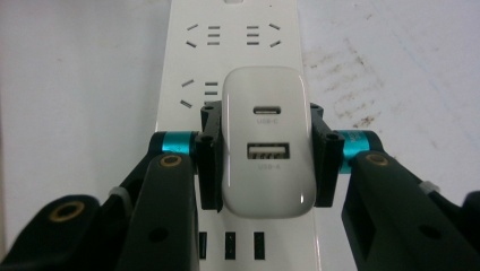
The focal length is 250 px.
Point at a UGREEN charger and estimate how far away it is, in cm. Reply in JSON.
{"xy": [268, 184], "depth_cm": 8.9}
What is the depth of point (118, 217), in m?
0.065
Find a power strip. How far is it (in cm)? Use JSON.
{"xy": [226, 36], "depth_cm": 15.8}
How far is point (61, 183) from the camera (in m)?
0.160
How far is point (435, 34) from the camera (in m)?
0.194
